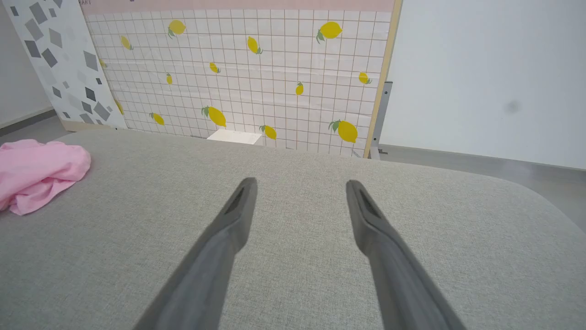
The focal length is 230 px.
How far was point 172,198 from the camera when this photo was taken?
0.33 metres

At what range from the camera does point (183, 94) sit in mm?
1015

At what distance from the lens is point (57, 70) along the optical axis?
1122 mm

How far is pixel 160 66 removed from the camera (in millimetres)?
969

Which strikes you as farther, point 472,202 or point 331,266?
point 472,202

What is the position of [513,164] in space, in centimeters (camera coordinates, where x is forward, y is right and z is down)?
(98.8, 98.4, 0.0)

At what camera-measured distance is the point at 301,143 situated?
39.07 inches

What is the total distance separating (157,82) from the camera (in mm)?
1015

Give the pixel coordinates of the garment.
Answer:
(37, 171)

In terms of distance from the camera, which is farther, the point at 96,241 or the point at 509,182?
the point at 509,182

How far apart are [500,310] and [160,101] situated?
1.27 m

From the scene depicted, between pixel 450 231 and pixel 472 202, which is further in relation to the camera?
pixel 472 202

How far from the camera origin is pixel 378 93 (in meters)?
0.81

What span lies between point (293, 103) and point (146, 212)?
70.9cm

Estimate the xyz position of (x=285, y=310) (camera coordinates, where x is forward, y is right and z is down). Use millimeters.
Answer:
(206, -7, 133)

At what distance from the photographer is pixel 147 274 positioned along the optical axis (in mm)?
232

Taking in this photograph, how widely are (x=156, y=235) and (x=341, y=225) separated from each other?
0.739ft

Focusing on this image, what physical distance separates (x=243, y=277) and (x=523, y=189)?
48.0cm
